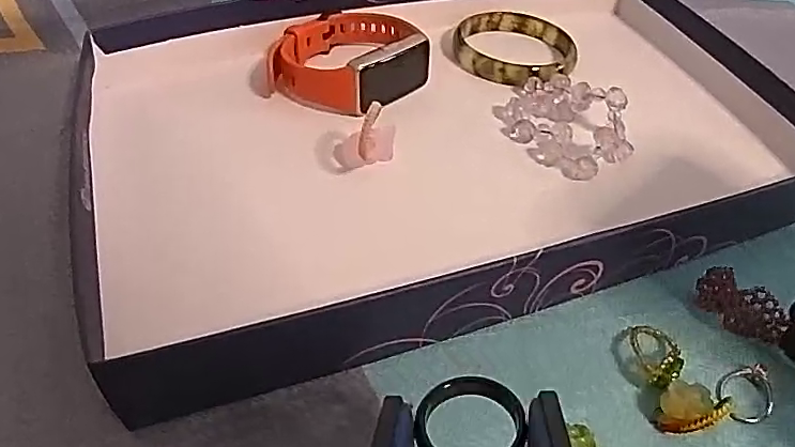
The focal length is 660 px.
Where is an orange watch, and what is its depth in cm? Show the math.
Position in the image: (385, 73)
Edges: (266, 64), (429, 64)
Apparent span = 429 - 266 = 163 px
Real span ~ 7.0 cm
Distance = focal length * real span / apparent span = 660 * 7.0 / 163 = 28.3 cm
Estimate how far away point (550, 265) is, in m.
0.189
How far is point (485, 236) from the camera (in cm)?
22.6
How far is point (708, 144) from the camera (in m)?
0.286
